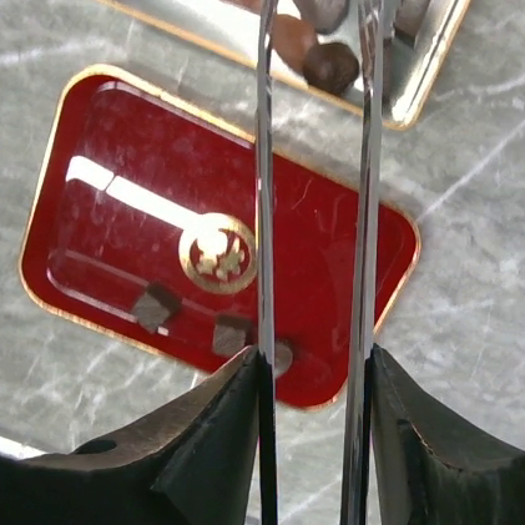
**Question:** What is the fingertip distance to the red tray at <112, 236>?
**Answer:** 9.6 inches

**Question:** What is the fingertip distance to the gold tin at <405, 105>?
**Answer:** 8.4 inches

